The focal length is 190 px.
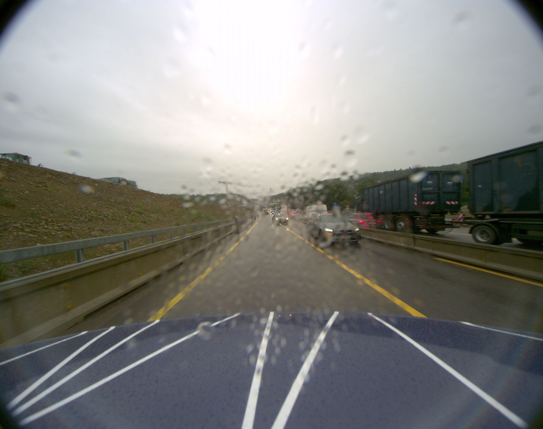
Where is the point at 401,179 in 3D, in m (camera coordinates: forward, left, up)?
(12.62, -8.52, 2.44)

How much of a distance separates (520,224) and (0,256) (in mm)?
16559

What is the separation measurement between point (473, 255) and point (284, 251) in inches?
228

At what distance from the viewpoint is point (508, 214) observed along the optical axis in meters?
7.16

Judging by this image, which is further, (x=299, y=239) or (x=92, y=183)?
(x=92, y=183)

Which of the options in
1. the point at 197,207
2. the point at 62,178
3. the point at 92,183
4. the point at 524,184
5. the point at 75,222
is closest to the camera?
the point at 524,184

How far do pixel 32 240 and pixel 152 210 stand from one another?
12240 millimetres

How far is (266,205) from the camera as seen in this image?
253 ft

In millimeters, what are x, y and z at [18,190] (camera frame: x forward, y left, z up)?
(8972, 11942, 1217)

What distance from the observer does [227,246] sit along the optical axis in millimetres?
10283

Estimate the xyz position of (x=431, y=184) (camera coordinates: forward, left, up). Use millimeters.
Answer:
(10318, -8606, 1750)

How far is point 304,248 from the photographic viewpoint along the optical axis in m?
8.83

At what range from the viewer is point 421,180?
433 inches

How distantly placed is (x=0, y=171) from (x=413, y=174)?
2228 centimetres

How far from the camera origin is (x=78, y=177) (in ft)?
48.7

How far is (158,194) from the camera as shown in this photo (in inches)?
1055

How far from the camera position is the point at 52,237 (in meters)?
7.15

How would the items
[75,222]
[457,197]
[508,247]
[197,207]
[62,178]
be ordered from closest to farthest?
[508,247] → [75,222] → [457,197] → [62,178] → [197,207]

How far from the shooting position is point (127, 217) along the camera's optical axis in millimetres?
13104

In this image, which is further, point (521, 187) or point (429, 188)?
point (429, 188)

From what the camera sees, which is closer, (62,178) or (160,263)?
(160,263)

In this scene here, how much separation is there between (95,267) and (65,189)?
12508mm

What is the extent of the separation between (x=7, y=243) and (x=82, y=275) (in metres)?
5.01
